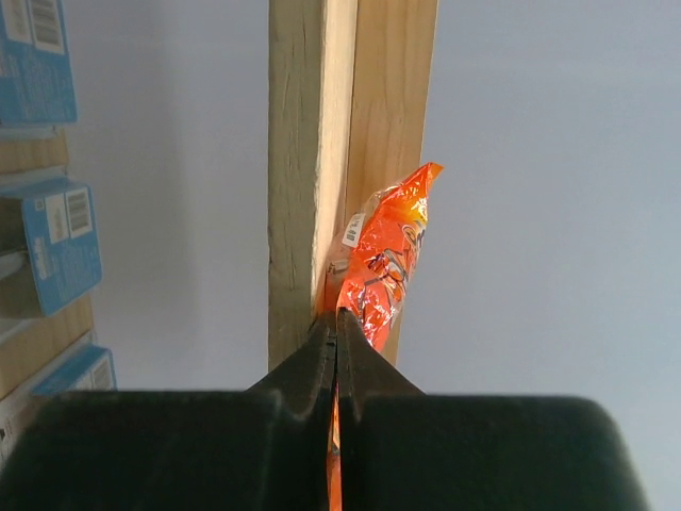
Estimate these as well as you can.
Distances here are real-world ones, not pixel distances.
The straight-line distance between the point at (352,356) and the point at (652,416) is 61 centimeters.
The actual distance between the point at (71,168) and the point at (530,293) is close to 48 centimeters.
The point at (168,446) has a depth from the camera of 3 centimeters.
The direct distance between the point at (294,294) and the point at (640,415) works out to 59 centimeters.
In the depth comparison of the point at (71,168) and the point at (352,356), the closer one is the point at (352,356).
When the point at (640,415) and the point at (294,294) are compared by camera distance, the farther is the point at (640,415).
